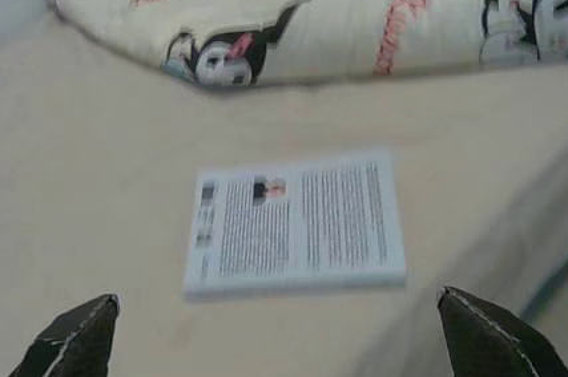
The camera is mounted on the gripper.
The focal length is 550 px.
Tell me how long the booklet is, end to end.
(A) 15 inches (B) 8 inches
B

